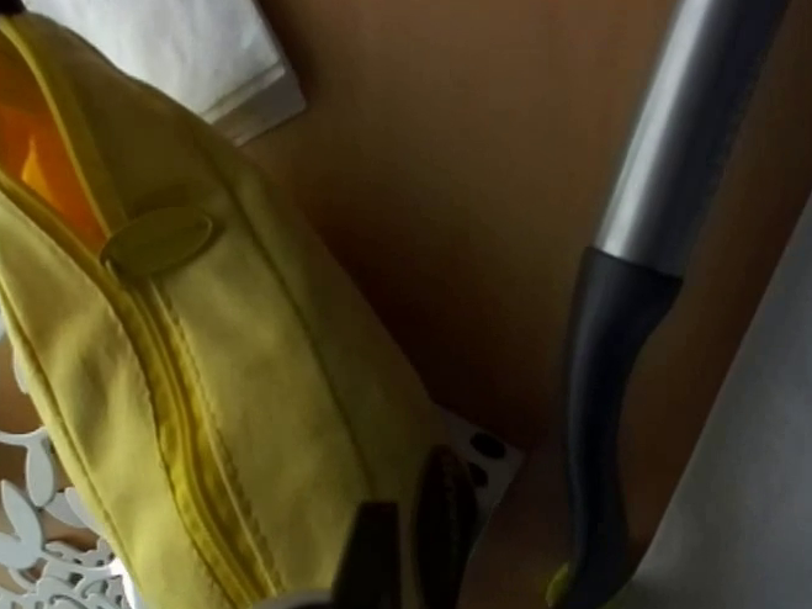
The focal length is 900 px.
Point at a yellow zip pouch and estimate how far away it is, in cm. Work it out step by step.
Pixel: (242, 418)
Edges: (51, 437), (335, 263)
Size in the image = sqrt((335 - 51)^2 + (437 - 263)^2) = 333 px
Real size ≈ 8.2 cm
Depth = focal length * real size / size in the image = 900 * 8.2 / 333 = 22.2 cm
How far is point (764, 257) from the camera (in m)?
0.224
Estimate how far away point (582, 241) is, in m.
0.236
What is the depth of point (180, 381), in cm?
21.2
